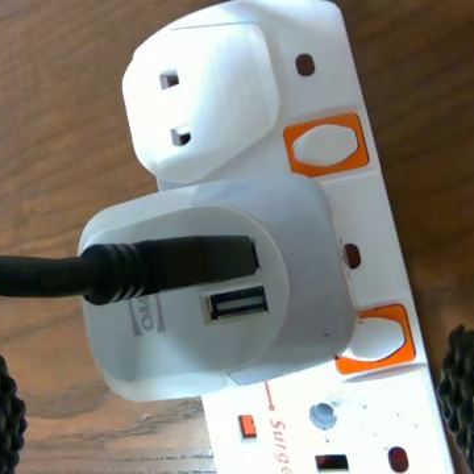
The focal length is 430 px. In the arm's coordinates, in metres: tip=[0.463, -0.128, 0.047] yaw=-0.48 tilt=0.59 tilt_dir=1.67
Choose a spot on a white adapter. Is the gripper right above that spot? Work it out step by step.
White adapter: at (220, 296)
Going straight down, the gripper lands at: (215, 392)
Error right in the image: about 0.001 m
Error up in the image: about 0.021 m
Image right, in the arm's axes = (cos(yaw), sin(yaw)) = (cos(-0.48), sin(-0.48)) = (0.887, -0.462)
Image up, in the arm's axes = (-sin(yaw), cos(yaw)) = (0.462, 0.887)
Move = error right * image right + error up * image up = 0.001 * (0.887, -0.462) + 0.021 * (0.462, 0.887) = (0.011, 0.018) m
Goal = tip + move = (0.463, -0.128) + (0.011, 0.018) = (0.474, -0.110) m
Length of the move = sqrt(0.011^2 + 0.018^2) = 0.021 m
Lined up (within 0.02 m)? 0.021 >= 0.02, so no
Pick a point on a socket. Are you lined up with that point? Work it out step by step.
Socket: at (365, 421)
Going straight down, the gripper lands at: (215, 392)
Error right in the image: about 0.031 m
Error up in the image: about -0.013 m
Image right, in the arm's axes = (cos(yaw), sin(yaw)) = (cos(-0.48), sin(-0.48)) = (0.887, -0.462)
Image up, in the arm's axes = (-sin(yaw), cos(yaw)) = (0.462, 0.887)
Move = error right * image right + error up * image up = 0.031 * (0.887, -0.462) + (-0.013) * (0.462, 0.887) = (0.021, -0.026) m
Goal = tip + move = (0.463, -0.128) + (0.021, -0.026) = (0.484, -0.154) m
Length of the move = sqrt(0.021^2 + (-0.026)^2) = 0.033 m
Lined up (within 0.02 m)? 0.033 >= 0.02, so no
